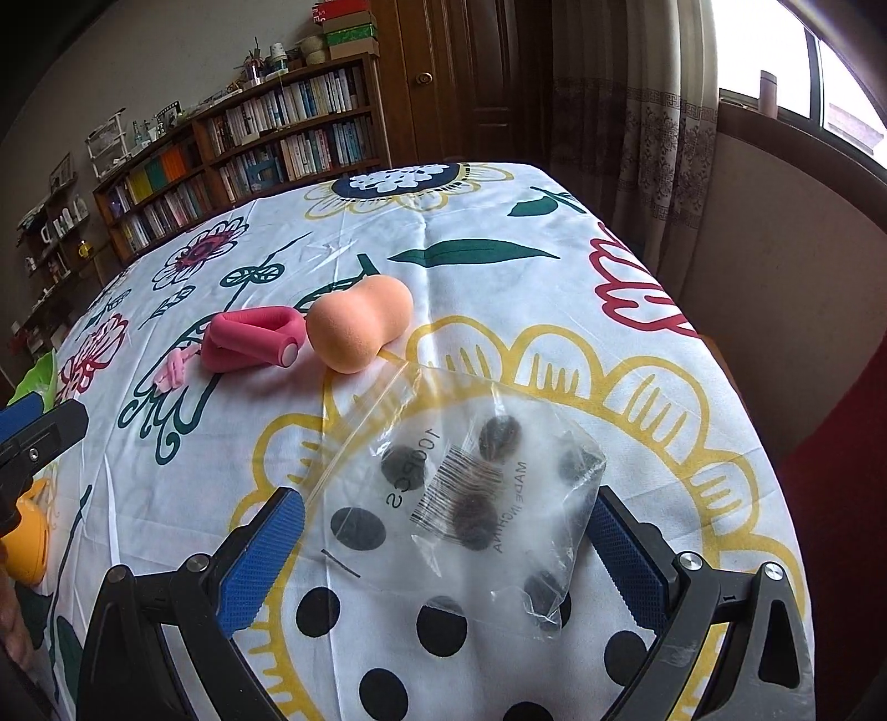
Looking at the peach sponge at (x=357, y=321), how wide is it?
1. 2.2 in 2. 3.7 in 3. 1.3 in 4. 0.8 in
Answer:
3. 1.3 in
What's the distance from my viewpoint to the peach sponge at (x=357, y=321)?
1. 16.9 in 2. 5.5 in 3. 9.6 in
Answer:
2. 5.5 in
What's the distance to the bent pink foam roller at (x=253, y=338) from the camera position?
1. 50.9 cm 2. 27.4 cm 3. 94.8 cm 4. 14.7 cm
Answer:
4. 14.7 cm
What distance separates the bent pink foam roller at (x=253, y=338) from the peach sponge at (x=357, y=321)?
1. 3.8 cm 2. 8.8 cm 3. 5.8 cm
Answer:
3. 5.8 cm
